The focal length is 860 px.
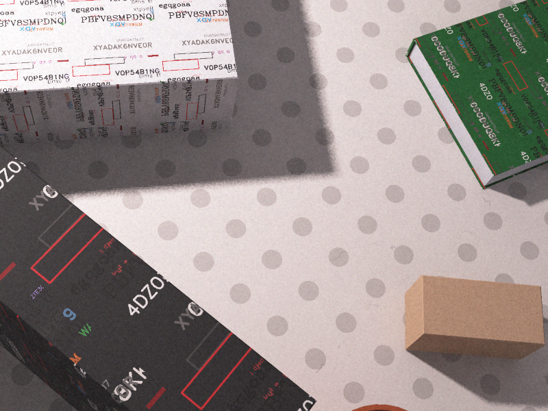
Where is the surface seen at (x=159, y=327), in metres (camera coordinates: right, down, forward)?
(-0.051, 0.054, 0.385)

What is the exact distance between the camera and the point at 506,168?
0.64 m

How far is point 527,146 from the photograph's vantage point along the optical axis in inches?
25.41

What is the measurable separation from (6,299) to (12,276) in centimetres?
1.1

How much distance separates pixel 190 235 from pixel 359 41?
0.712 ft

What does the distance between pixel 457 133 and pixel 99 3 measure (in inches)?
11.19

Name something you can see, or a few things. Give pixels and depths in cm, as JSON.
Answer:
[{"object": "box", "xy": [473, 317], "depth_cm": 56.7}]

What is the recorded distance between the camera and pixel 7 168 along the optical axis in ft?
1.33

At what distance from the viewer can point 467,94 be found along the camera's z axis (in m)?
0.66

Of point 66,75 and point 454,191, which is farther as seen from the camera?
point 454,191

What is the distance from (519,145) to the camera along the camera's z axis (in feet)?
2.12

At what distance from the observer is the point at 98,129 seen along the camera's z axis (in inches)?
24.38

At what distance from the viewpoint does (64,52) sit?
57.1 centimetres

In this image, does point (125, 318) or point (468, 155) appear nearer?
point (125, 318)

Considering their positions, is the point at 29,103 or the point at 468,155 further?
the point at 468,155

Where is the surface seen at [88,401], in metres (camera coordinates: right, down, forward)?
(-0.099, 0.104, 0.456)

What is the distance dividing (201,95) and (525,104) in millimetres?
252

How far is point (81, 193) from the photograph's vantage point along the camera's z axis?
0.61m
